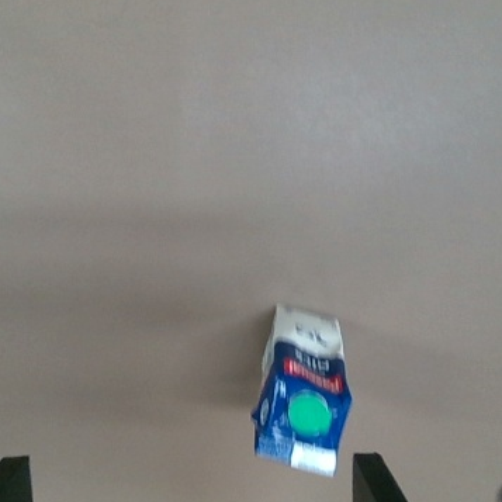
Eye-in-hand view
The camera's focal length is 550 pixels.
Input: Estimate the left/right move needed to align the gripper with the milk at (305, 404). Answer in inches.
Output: right by 3.1 inches
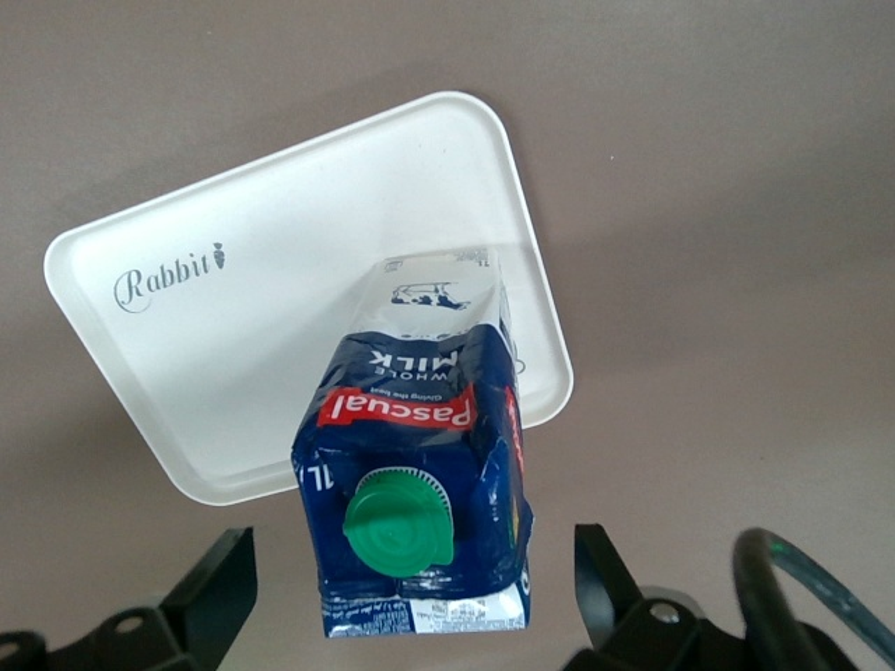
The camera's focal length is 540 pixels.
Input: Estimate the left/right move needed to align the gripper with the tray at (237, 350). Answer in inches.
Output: left by 5.2 inches
